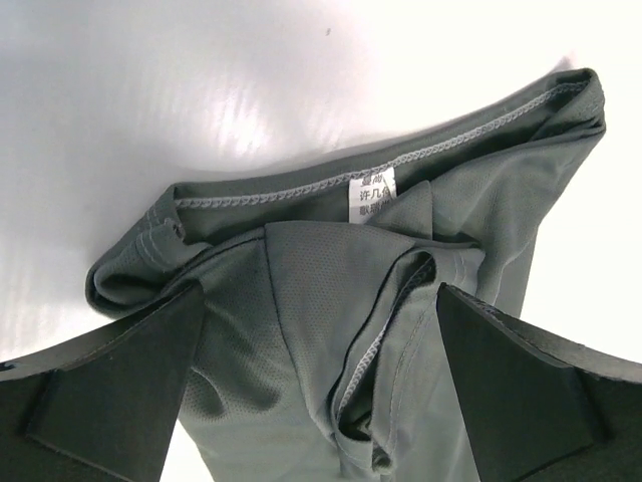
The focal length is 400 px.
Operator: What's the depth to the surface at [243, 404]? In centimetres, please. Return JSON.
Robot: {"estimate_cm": 14.8}
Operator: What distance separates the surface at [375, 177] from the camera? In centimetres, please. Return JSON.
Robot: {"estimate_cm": 14.7}
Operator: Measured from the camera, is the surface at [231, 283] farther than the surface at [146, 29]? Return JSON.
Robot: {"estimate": true}
